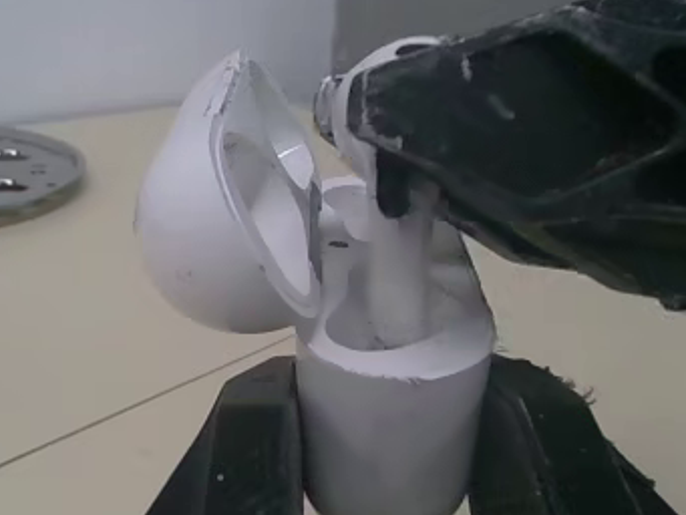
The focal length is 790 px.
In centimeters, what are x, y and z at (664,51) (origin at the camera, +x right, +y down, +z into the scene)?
(2.5, -1.6, 6.2)

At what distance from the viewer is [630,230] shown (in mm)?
62

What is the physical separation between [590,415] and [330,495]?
0.03 m

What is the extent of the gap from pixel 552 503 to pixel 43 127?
1.927 ft

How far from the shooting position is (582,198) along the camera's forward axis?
6.3 cm

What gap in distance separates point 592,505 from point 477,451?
19 mm

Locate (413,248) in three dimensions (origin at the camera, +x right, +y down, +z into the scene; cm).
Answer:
(0.7, -0.1, 7.4)

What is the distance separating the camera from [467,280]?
0.262 feet

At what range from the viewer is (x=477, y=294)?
3.17 inches

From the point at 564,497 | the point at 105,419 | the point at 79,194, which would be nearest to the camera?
the point at 564,497

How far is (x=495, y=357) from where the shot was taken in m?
0.08

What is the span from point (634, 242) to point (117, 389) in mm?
220

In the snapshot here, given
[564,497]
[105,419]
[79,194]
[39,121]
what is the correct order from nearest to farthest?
[564,497] < [105,419] < [79,194] < [39,121]

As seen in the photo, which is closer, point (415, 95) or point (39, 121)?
point (415, 95)

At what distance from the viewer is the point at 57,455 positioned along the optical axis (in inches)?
8.61

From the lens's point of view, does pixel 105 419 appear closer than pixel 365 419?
No

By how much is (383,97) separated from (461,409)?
0.03 meters

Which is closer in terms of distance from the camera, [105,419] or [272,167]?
[272,167]

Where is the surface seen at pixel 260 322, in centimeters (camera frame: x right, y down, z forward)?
(-0.8, 0.7, 7.8)

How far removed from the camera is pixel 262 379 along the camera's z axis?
0.08 meters

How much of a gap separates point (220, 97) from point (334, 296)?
0.02m

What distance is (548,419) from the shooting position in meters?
0.07

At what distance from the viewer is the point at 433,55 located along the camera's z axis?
67 millimetres
